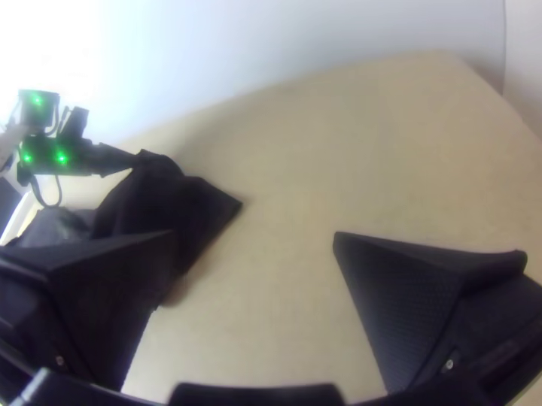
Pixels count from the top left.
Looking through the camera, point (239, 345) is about 188 millimetres away.
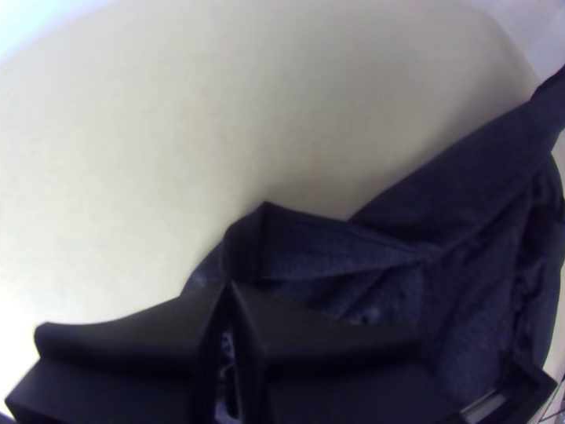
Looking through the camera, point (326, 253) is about 145 millimetres away.
